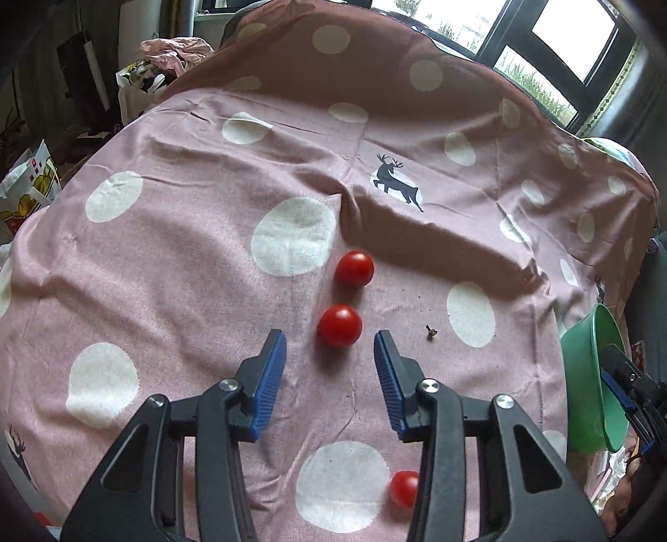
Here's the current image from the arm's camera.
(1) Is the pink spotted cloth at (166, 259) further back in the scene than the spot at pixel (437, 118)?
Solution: No
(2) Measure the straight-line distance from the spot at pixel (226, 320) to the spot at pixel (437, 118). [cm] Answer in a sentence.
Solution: The real-world distance between the spot at pixel (226, 320) and the spot at pixel (437, 118) is approximately 45.3 cm.
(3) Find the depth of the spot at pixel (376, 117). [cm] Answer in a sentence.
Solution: The distance from the camera to the spot at pixel (376, 117) is 36.9 cm.
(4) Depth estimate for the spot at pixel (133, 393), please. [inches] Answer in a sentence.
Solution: The distance between the lens and the spot at pixel (133, 393) is 4.4 in.
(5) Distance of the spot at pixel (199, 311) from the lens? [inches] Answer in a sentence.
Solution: The range from the camera to the spot at pixel (199, 311) is 6.0 in.
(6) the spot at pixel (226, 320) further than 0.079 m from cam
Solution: Yes
